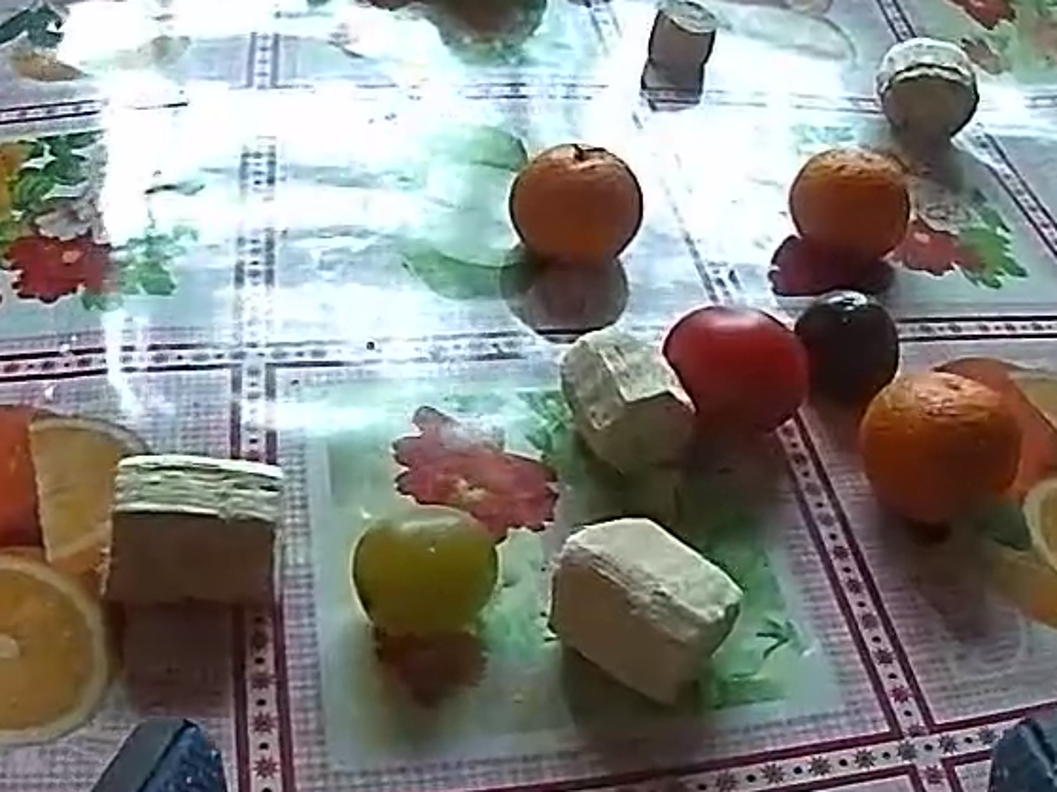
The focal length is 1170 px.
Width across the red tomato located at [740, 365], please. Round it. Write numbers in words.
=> Three centimetres.
